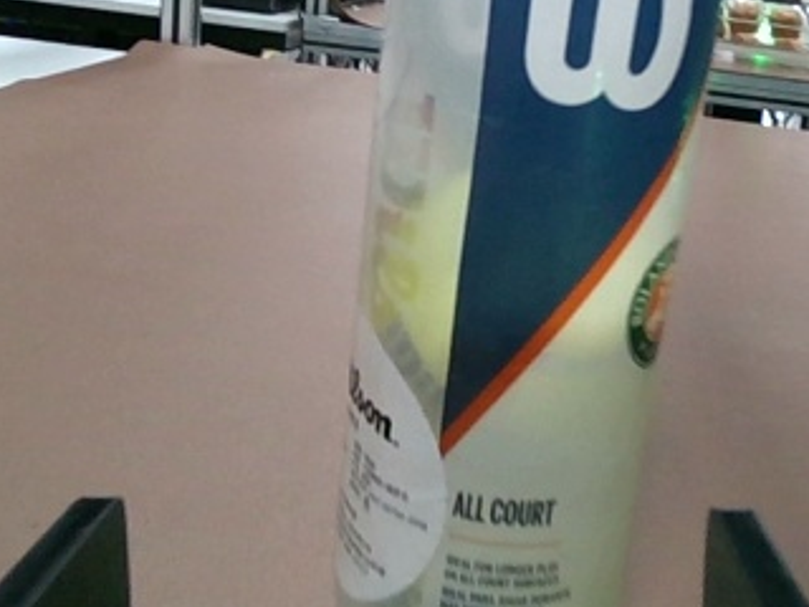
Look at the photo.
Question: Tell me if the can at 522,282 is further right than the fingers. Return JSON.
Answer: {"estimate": true}

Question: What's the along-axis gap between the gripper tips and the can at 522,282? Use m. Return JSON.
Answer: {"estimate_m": 0.039}

